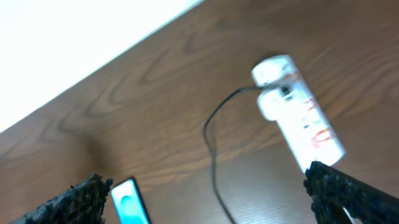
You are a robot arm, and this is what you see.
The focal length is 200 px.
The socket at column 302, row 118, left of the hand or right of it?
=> right
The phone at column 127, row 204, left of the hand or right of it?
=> left
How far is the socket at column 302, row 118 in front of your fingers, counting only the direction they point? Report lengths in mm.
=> 232
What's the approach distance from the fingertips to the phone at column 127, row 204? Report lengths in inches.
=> 10.3
